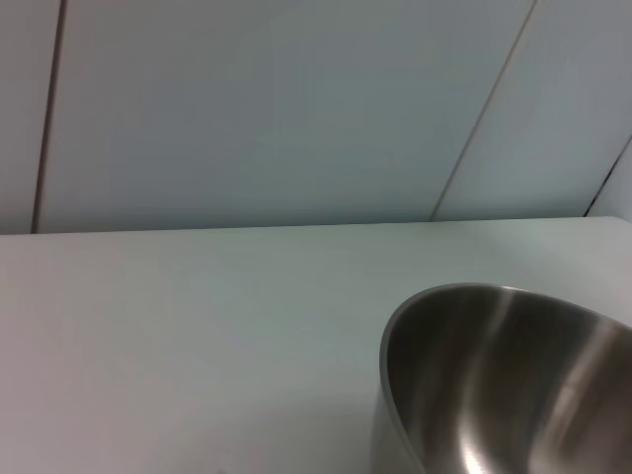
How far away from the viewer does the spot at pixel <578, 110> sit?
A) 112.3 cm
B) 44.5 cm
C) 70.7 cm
C

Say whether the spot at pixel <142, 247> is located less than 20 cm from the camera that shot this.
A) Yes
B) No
B

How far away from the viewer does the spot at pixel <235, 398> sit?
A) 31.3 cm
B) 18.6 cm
A

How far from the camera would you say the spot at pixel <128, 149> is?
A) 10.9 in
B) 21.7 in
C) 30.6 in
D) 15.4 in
D

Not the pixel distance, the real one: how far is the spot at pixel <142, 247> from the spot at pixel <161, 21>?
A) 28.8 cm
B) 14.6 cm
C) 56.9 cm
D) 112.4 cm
B

